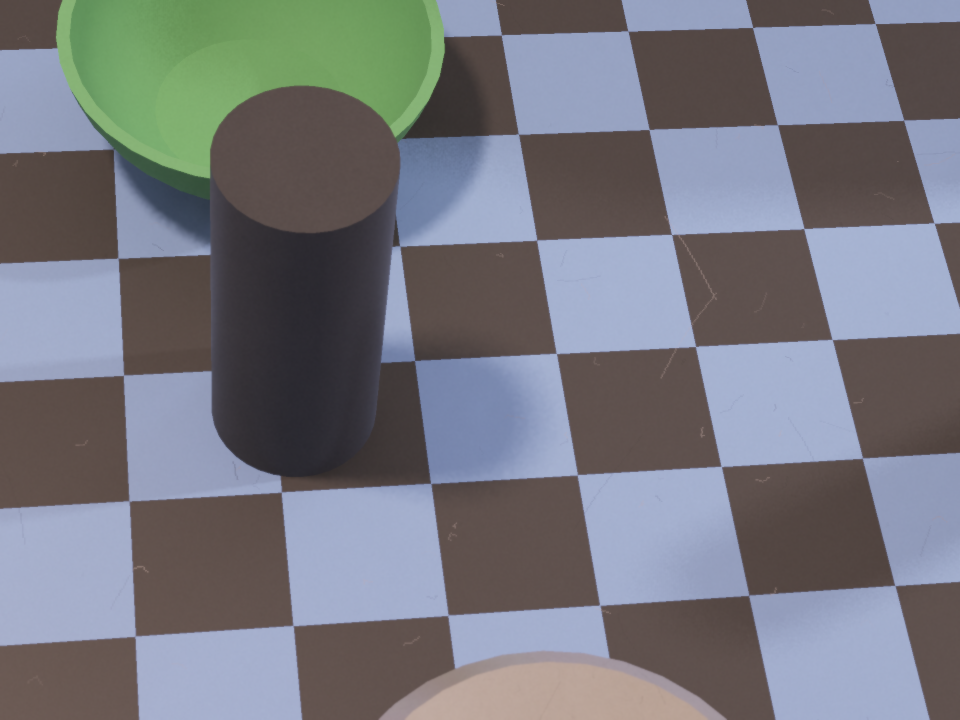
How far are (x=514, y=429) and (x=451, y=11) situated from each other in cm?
12.6

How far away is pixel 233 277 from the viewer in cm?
44.8

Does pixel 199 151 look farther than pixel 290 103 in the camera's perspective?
Yes

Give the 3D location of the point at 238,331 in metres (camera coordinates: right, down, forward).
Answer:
(-0.048, -0.006, 0.461)

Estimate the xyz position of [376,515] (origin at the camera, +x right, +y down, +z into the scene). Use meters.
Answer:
(-0.022, 0.033, 0.495)

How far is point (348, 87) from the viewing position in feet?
1.83

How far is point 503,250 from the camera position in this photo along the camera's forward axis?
21.23 inches

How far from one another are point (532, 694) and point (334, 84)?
0.24m

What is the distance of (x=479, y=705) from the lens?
1.148 feet

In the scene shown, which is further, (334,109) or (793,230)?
(793,230)

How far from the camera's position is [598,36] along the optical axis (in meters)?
0.58

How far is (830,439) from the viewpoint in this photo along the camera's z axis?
20.36 inches

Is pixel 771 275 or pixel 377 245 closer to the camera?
pixel 377 245

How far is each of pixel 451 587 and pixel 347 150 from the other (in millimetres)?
102

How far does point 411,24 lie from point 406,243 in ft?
0.17

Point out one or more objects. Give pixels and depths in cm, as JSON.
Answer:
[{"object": "bowl", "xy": [233, 58], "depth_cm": 56.0}]

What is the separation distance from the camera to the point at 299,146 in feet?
1.44

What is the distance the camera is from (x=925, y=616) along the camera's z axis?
49.3 centimetres
